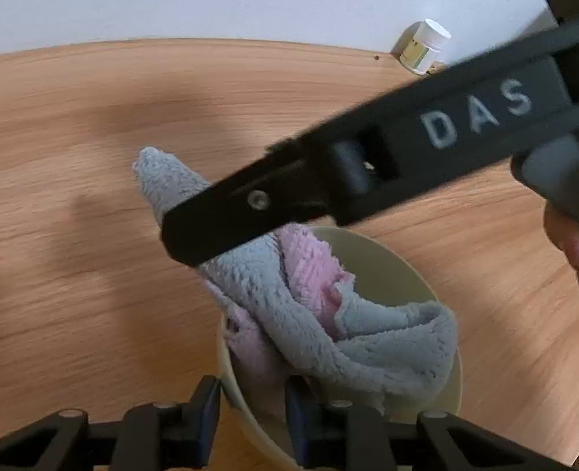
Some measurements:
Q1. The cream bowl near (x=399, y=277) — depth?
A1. 204mm

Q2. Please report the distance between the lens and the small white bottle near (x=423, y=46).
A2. 480mm

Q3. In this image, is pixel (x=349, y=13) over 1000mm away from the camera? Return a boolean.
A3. False

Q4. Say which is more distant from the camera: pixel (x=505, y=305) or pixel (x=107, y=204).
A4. Pixel (x=505, y=305)

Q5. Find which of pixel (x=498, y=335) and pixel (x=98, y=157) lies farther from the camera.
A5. Pixel (x=498, y=335)

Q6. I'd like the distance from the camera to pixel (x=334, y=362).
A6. 136mm

